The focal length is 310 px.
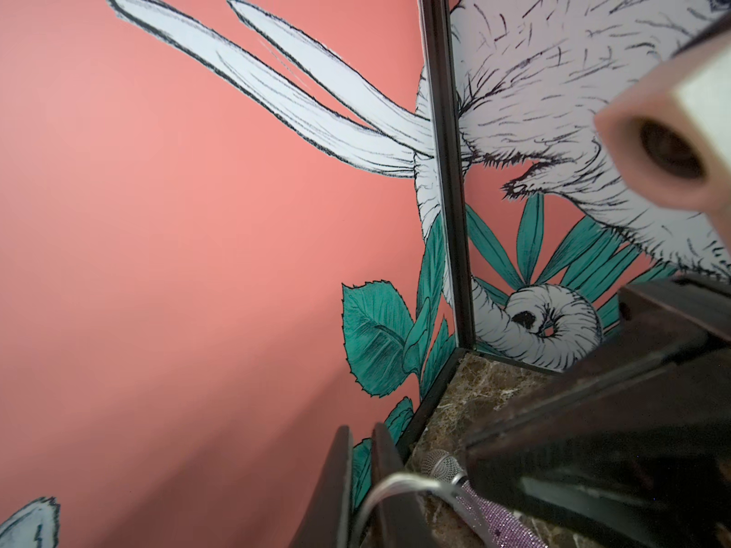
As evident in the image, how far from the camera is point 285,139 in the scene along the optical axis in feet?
1.03

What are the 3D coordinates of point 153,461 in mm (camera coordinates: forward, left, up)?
(239, 165, -136)

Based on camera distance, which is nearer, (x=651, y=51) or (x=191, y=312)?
(x=191, y=312)

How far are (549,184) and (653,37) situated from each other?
0.19 metres

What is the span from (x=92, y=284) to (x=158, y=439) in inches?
4.86

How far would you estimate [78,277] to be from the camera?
0.20 metres

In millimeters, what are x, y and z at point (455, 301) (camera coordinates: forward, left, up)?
(651, -189, -52)

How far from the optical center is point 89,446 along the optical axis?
0.21m

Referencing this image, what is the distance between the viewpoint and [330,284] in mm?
379

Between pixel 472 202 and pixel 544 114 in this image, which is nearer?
pixel 544 114

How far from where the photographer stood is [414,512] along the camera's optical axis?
0.06m

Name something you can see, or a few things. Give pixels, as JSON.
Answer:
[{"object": "string light", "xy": [409, 482]}]

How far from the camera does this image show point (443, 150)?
21.22 inches

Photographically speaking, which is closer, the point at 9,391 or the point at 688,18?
the point at 9,391

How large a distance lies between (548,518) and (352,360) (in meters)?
0.33

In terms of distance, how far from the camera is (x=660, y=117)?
6.6 cm

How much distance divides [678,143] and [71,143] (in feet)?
0.95

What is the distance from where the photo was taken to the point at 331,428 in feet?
1.30
